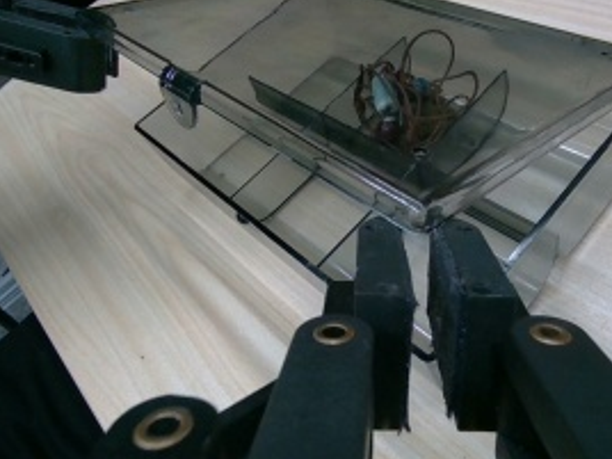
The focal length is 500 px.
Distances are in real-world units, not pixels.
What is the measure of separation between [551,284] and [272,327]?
0.362 ft

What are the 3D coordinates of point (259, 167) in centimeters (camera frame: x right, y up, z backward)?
(-2.3, 3.2, -26.2)

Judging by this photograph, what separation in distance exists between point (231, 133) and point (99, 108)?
13.2 centimetres

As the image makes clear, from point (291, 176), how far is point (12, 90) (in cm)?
29.6

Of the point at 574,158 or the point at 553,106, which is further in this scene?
the point at 574,158

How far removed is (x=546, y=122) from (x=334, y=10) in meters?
0.124

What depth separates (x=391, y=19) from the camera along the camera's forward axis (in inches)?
8.16

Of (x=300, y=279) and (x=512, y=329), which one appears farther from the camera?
(x=300, y=279)

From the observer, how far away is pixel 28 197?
326mm

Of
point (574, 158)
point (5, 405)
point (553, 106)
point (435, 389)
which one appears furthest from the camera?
point (5, 405)

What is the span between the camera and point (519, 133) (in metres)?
0.129

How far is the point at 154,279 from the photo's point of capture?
247 mm

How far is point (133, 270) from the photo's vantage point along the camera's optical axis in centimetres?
25.6

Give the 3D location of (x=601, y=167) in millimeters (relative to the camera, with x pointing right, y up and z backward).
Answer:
(96, 20, -150)

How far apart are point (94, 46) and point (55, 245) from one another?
5.13 inches

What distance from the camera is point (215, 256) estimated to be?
24.0cm

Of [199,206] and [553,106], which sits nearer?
[553,106]

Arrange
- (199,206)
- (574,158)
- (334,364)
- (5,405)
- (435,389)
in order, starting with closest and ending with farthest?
(334,364)
(435,389)
(574,158)
(199,206)
(5,405)

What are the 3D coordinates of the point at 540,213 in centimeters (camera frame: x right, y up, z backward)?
(9.3, 0.6, -18.6)

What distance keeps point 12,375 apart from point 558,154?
13.88 inches

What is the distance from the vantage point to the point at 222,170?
27.1 centimetres

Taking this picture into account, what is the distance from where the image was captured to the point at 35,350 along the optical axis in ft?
1.152

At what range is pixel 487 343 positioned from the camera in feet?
0.232
